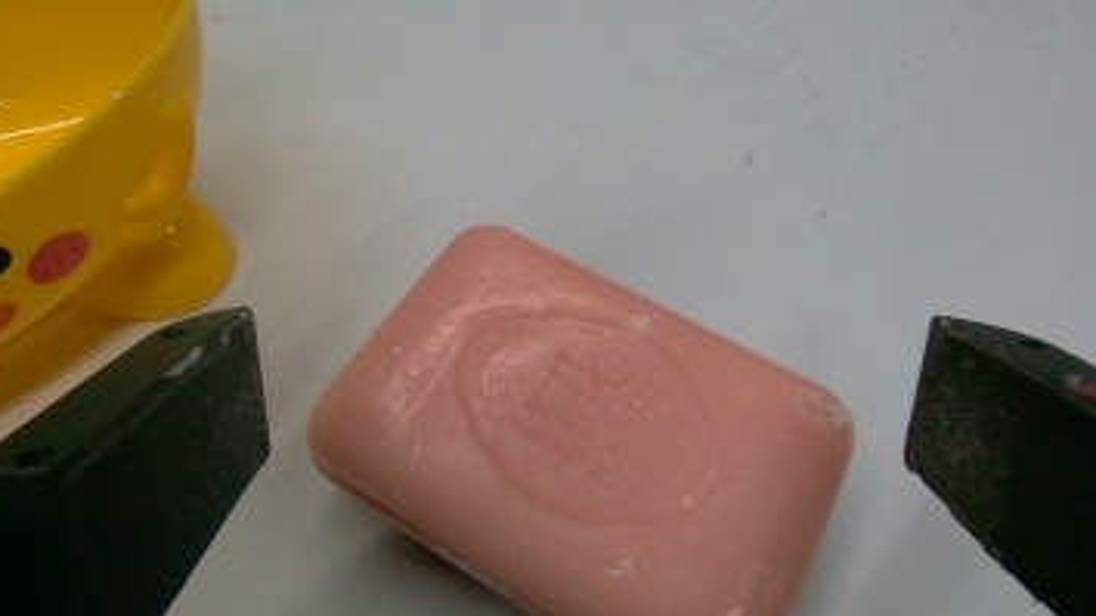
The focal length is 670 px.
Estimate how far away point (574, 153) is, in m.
0.17
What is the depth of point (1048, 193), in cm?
16.3
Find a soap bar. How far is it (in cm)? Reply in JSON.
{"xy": [595, 453], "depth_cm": 9.9}
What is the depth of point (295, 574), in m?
0.12
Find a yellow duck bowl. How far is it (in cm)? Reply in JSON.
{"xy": [32, 57], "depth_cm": 13.1}
